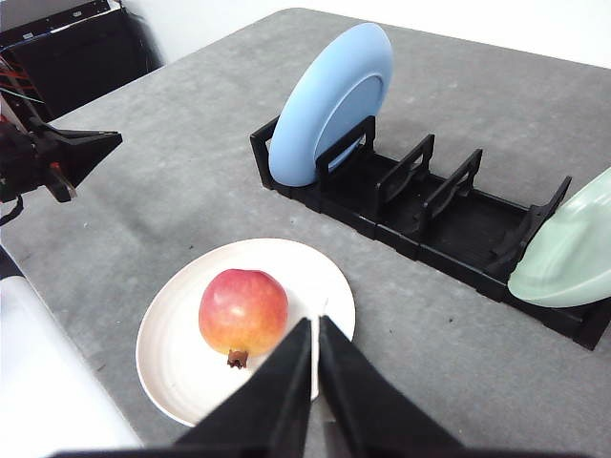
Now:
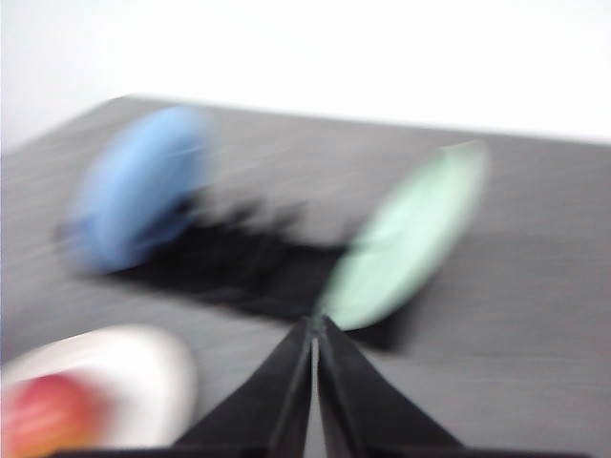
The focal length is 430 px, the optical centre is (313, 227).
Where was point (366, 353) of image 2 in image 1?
[541, 331]
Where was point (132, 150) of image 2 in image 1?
[330, 65]
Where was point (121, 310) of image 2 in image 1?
[286, 225]
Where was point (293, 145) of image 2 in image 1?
[479, 80]
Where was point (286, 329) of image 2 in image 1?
[450, 283]
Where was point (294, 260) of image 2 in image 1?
[467, 210]
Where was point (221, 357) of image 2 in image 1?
[377, 293]
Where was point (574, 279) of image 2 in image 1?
out of view
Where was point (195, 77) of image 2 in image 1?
out of view
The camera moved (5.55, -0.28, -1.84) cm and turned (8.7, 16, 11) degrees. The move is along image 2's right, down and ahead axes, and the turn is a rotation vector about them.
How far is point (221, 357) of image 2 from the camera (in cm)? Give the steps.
Same point in image 1: (377, 293)
Lens distortion: small
Without the rotation = (377, 293) rotated by (-8.7, -16, -11) degrees = (275, 359)
Shift in x = 275 − 221 = 54 px
Pixels from centre = 275 − 313 = -38 px
Depth = (focal length × move right − pixels from centre × move ahead) ÷ shift = (430 × 5.55 − (-38) × (-1.84)) ÷ 54 = (2386.5 − 69.92) ÷ 54 = 2316.58 ÷ 54 = 42.9 cm
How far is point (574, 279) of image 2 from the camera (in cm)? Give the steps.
Same point in image 1: out of view, so can't triangulate
Estimated depth ≈ 46.2 cm
